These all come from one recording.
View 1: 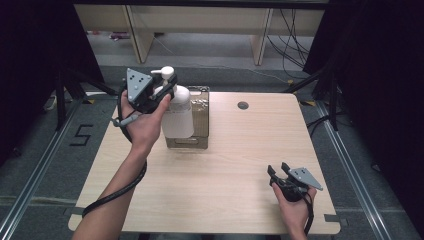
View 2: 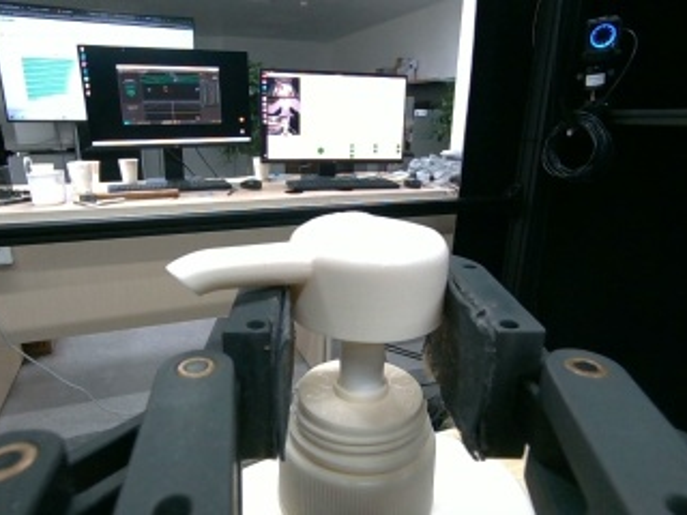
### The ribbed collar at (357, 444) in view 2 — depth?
0.09 m

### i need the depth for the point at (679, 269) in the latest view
1.11 m

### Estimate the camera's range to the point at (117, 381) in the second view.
1.78 m

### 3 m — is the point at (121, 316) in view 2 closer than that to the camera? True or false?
true

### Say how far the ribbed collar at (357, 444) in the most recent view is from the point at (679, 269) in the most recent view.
1.28 m

